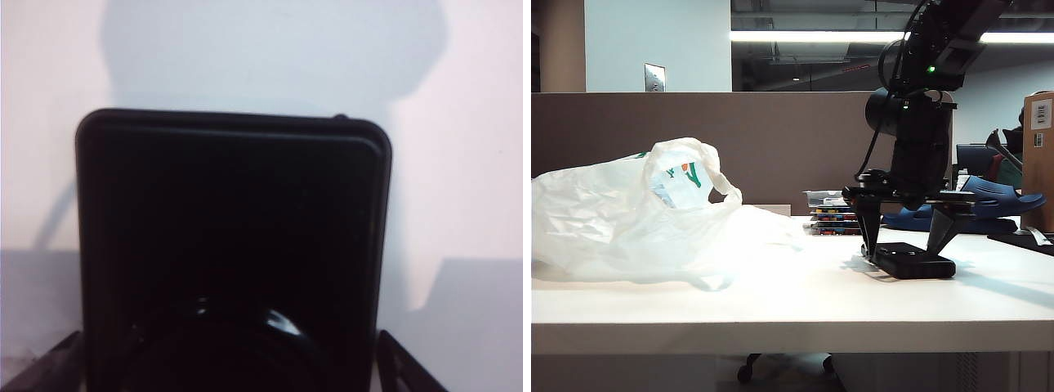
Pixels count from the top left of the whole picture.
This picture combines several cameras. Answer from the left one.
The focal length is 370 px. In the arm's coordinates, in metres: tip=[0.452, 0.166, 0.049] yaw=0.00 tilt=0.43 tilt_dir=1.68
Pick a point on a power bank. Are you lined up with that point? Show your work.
Power bank: at (234, 245)
Where the gripper would land: (231, 339)
Offset right in the image: about 0.002 m
Offset up in the image: about 0.028 m
Image right, in the arm's axes = (cos(yaw), sin(yaw)) = (cos(0.00), sin(0.00)) = (1.000, 0.000)
Image up, in the arm's axes = (-sin(yaw), cos(yaw)) = (0.000, 1.000)
Move = offset right * image right + offset up * image up = 0.002 * (1.000, 0.000) + 0.028 * (0.000, 1.000) = (0.002, 0.028) m
Target = tip + move = (0.452, 0.166) + (0.002, 0.028) = (0.454, 0.194) m
Distance to move = sqrt(0.002^2 + 0.028^2) = 0.028 m
Lined up (within 0.02 m)? 0.028 >= 0.02, so no
